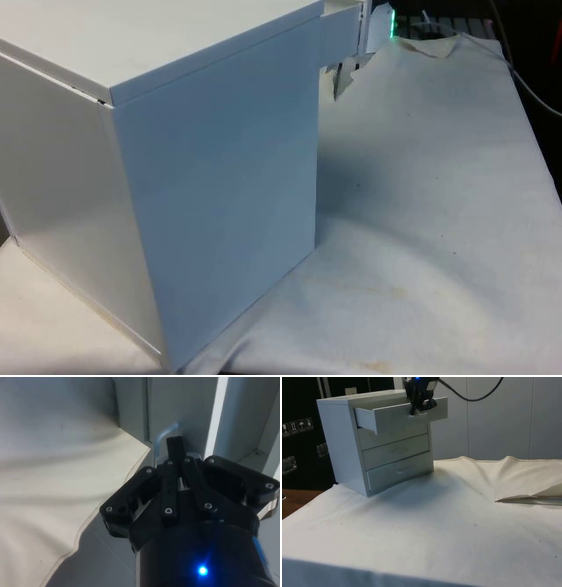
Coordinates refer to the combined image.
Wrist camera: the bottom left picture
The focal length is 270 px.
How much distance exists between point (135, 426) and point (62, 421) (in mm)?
140

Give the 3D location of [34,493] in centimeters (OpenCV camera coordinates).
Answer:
(-21.2, 1.3, 53.0)

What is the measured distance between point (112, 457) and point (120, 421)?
95mm

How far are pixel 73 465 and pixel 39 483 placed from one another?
78 millimetres

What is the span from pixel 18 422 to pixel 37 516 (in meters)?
0.218

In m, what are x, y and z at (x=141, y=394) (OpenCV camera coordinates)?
(0.001, -0.156, 0.453)

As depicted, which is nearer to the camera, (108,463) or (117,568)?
(108,463)

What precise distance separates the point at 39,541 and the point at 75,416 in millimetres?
303

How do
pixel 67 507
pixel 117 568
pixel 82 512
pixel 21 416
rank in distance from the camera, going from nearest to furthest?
pixel 21 416 → pixel 67 507 → pixel 82 512 → pixel 117 568

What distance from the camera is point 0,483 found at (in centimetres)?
46.9

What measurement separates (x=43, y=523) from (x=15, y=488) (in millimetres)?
125

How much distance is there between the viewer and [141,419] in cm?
49.9

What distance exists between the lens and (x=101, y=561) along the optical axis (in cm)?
131.4

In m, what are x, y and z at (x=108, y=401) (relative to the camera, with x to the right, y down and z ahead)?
(-0.065, -0.171, 0.536)

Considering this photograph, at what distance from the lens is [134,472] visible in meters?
0.732

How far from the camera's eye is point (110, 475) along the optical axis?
0.663 metres

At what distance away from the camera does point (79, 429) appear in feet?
1.710

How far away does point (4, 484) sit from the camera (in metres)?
0.475

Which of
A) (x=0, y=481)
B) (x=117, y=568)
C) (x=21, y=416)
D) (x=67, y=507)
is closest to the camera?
(x=21, y=416)

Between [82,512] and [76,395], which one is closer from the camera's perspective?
[76,395]

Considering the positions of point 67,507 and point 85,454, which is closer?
point 85,454

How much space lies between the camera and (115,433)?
0.597 metres

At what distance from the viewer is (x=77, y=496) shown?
622 millimetres
